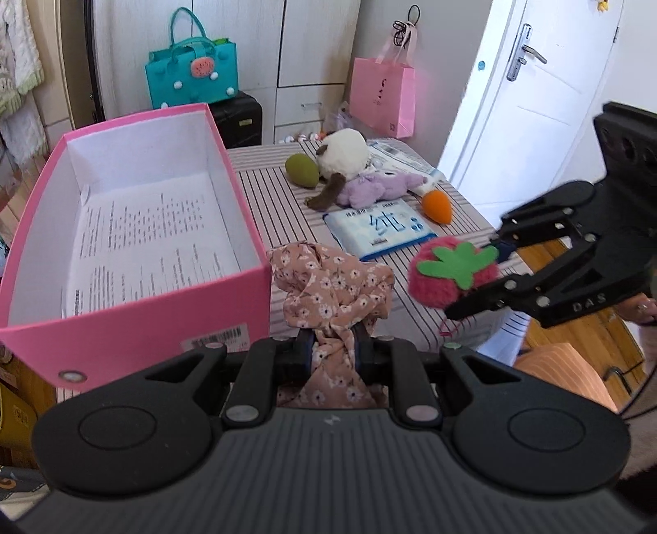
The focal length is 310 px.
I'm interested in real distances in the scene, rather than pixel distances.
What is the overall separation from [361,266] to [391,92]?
1004mm

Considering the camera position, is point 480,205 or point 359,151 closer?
point 359,151

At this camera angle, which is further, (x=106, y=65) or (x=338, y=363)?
(x=106, y=65)

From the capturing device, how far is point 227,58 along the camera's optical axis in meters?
0.789

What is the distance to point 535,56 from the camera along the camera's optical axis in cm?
68.1

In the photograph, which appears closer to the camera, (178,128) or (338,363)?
(338,363)

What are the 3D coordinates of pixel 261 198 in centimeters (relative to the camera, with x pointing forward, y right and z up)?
(39.2, -9.1, 7.2)

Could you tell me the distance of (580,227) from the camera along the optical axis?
15.6 centimetres

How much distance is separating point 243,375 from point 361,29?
144.0 centimetres

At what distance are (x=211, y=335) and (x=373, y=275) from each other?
12.5cm

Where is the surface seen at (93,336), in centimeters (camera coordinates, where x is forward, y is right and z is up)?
(13.9, -14.4, -5.0)

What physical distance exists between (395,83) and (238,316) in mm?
993

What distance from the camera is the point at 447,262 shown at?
18.8 centimetres

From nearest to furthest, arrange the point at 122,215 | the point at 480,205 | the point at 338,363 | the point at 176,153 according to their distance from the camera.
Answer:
1. the point at 338,363
2. the point at 122,215
3. the point at 176,153
4. the point at 480,205

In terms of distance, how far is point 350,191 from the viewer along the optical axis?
38.6cm

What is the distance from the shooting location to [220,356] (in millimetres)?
90

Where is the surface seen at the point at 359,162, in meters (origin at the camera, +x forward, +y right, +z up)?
(0.402, 0.038, 0.123)

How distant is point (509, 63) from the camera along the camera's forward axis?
2.363ft

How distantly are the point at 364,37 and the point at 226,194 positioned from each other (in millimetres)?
1229

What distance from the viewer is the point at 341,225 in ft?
1.192

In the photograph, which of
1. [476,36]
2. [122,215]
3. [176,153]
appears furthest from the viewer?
[476,36]

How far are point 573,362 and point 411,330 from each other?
0.551 meters

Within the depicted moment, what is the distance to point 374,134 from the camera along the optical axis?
1178mm
